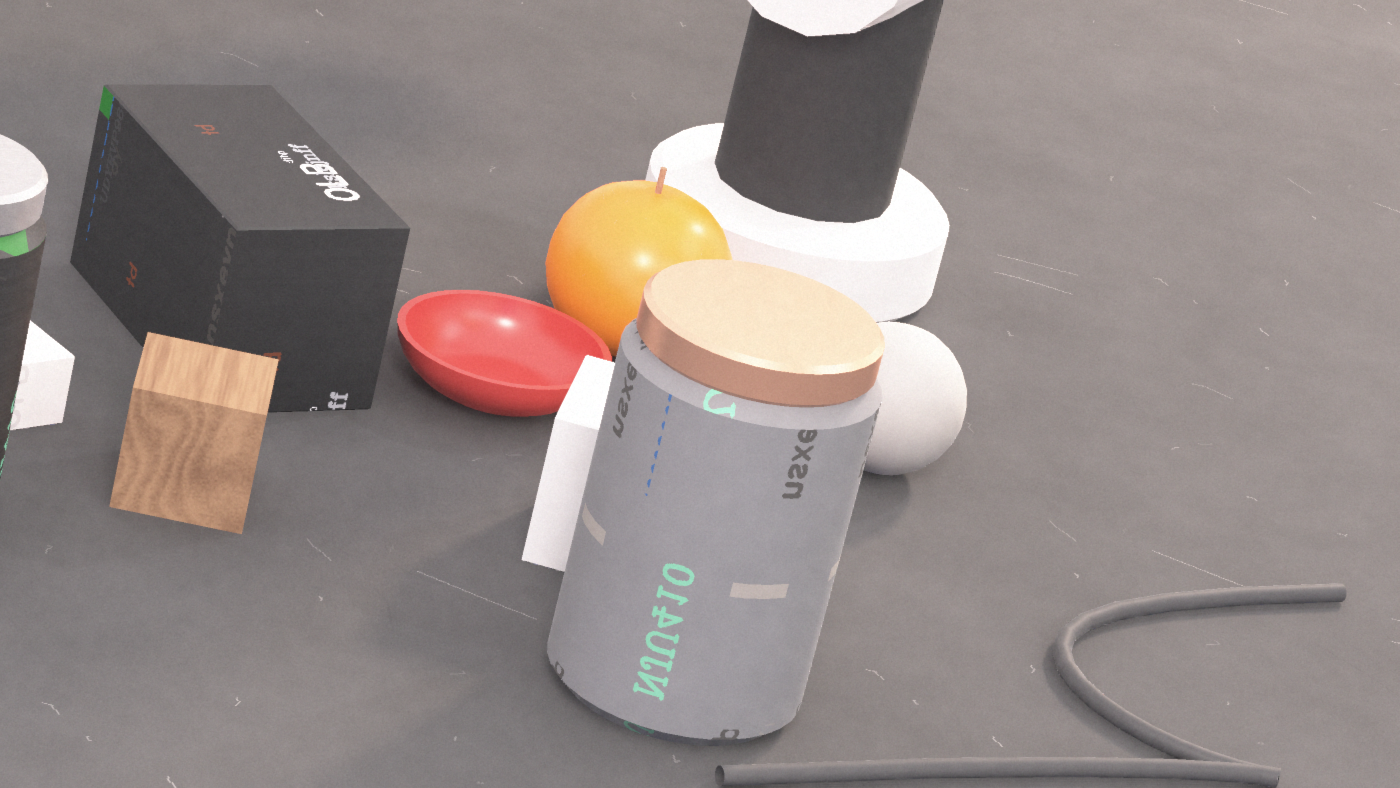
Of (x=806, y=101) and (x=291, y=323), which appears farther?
(x=806, y=101)

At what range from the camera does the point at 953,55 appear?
231.6 cm

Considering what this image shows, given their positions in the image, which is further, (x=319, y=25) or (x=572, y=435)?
(x=319, y=25)

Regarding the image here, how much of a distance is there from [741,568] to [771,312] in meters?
0.08

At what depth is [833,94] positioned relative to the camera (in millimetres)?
1987

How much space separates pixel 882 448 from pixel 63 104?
38.5 centimetres

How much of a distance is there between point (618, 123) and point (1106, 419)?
281 mm

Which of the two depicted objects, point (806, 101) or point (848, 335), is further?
point (806, 101)

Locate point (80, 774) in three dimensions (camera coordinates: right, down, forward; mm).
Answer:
(-190, 116, 1569)

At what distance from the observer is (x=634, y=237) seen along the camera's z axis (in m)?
1.90

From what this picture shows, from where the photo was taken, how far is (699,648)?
165.1cm

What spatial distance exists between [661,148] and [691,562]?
0.43 meters

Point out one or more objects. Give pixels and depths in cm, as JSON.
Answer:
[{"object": "box", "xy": [240, 236], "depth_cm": 178.3}, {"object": "bowl", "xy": [495, 350], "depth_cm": 190.4}]

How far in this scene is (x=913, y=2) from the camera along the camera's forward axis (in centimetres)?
196.8

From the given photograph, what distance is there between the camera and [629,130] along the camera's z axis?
7.040 ft

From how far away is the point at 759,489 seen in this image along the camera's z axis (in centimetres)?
162.8

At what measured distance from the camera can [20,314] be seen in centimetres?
164.9

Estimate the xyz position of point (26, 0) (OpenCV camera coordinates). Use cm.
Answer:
(-27.9, -16.3, 212.6)
